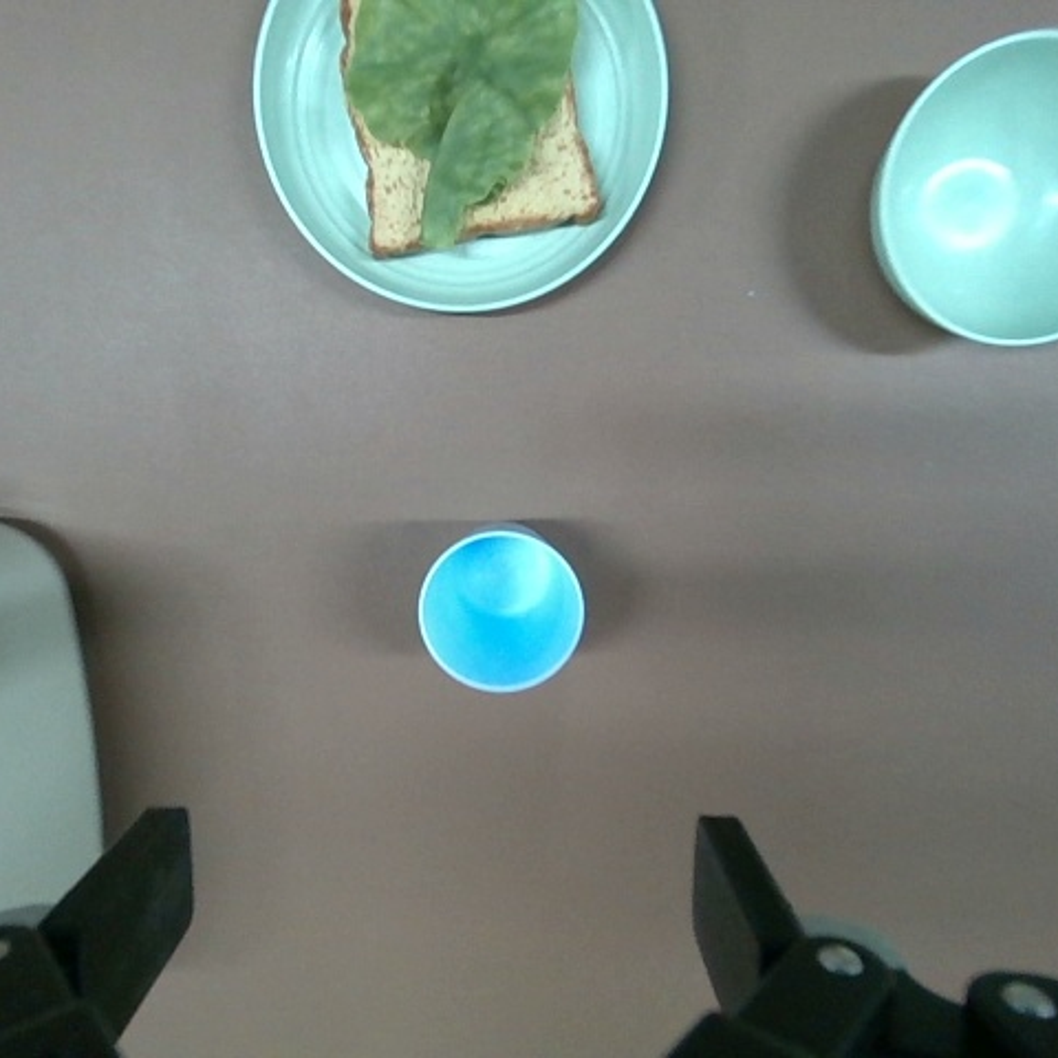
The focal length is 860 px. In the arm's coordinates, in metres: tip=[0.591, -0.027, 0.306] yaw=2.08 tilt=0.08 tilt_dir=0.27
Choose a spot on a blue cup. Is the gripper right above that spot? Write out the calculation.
Blue cup: at (503, 600)
Where the gripper would land: (490, 560)
Error right in the image ≈ 0.007 m
Error up in the image ≈ -0.024 m
Image right, in the arm's axes = (cos(yaw), sin(yaw)) = (cos(2.08), sin(2.08)) = (-0.487, 0.873)
Image up, in the arm's axes = (-sin(yaw), cos(yaw)) = (-0.873, -0.487)
Move = error right × image right + error up × image up = 0.007 × (-0.487, 0.873) + (-0.024) × (-0.873, -0.487) = (0.018, 0.018) m
Goal = tip + move = (0.591, -0.027) + (0.018, 0.018) = (0.609, -0.009) m
Length of the move = √(0.018² + 0.018²) = 0.025 m
Lined up (within 0.02 m)? 0.025 ≥ 0.02, so no
